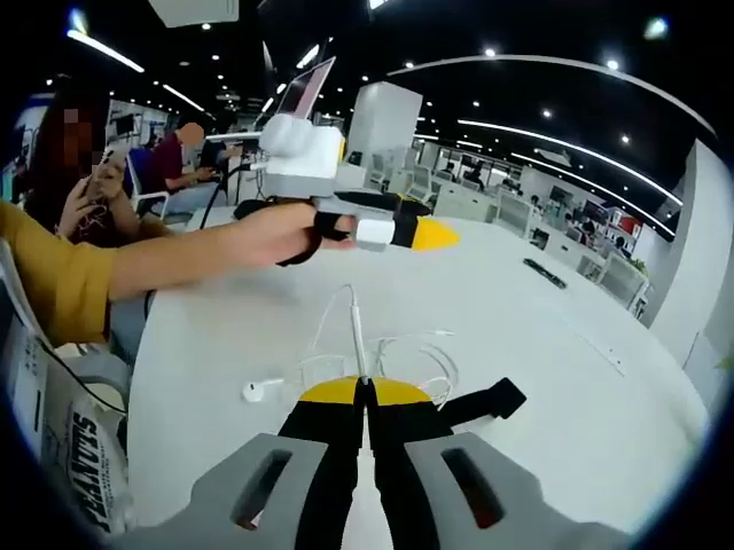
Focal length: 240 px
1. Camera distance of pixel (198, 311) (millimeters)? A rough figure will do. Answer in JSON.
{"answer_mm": 195}
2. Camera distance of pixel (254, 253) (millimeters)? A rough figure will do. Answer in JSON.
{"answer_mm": 210}
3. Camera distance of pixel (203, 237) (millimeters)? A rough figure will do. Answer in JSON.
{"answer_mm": 195}
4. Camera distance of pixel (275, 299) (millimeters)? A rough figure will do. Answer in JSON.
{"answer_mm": 242}
